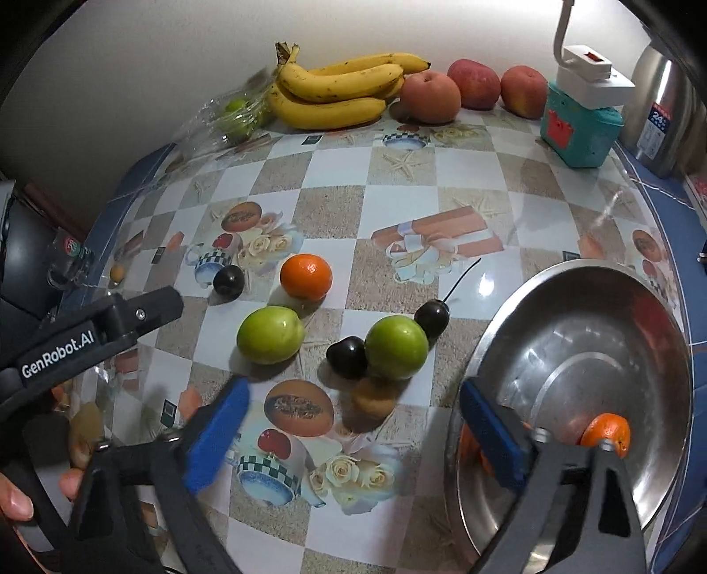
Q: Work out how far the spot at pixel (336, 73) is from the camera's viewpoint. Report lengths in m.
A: 0.257 m.
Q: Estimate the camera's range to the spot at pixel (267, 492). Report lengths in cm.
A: 15.6 cm.
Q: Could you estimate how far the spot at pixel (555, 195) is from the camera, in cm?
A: 19.2 cm.
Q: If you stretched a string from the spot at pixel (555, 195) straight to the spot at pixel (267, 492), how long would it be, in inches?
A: 14.1 in.
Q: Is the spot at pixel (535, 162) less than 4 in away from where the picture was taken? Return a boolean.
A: False
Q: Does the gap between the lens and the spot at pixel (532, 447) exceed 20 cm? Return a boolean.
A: False
